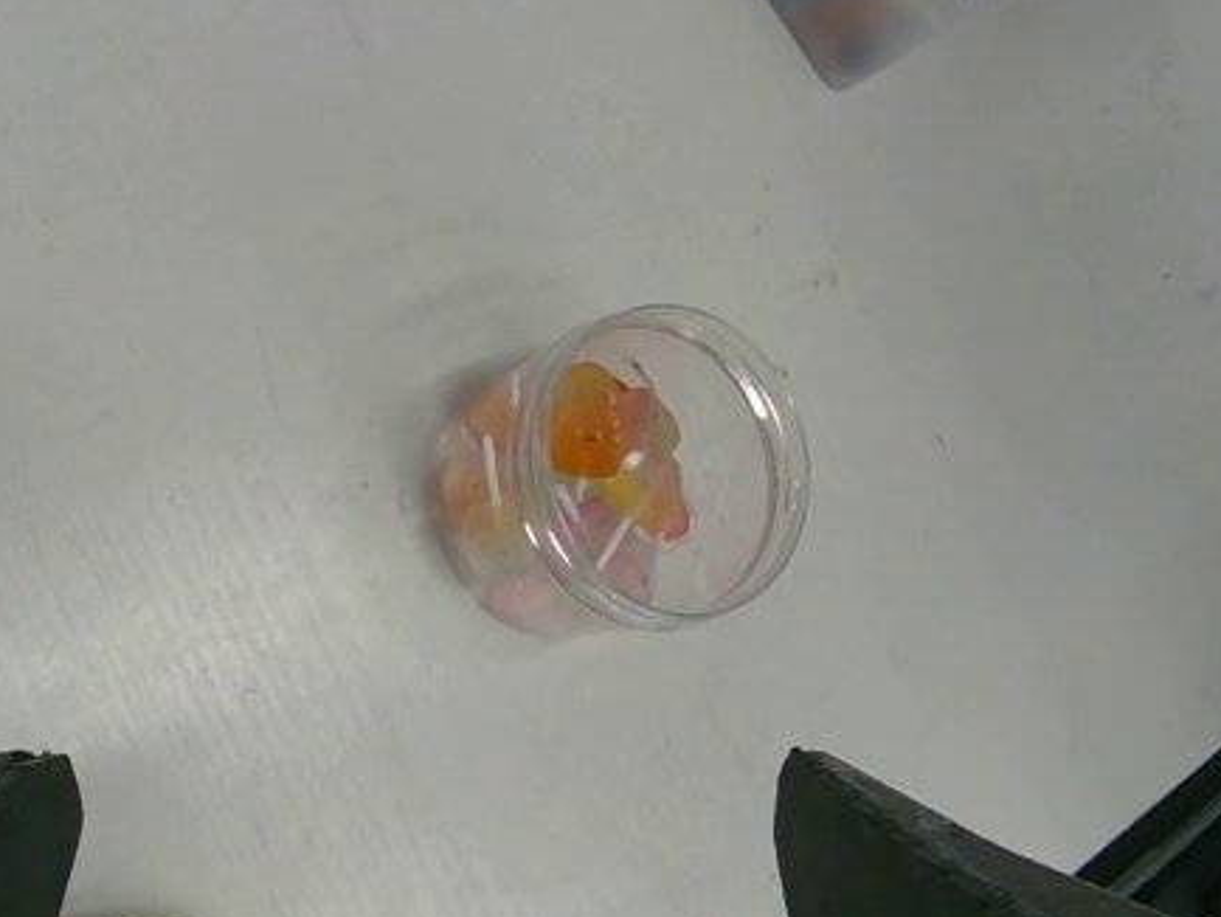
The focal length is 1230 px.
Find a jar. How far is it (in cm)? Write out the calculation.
Position in the image: (625, 457)
Edge pixels: (445, 546), (796, 418)
Apparent size = √((796 − 445)² + (546 − 418)²) = 374 px
True size ≈ 9.9 cm
Depth = focal length × true size / apparent size = 1230 × 9.9 / 374 = 32.6 cm
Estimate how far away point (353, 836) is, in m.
0.326
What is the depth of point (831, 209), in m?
0.413
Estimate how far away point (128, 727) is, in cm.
30.2
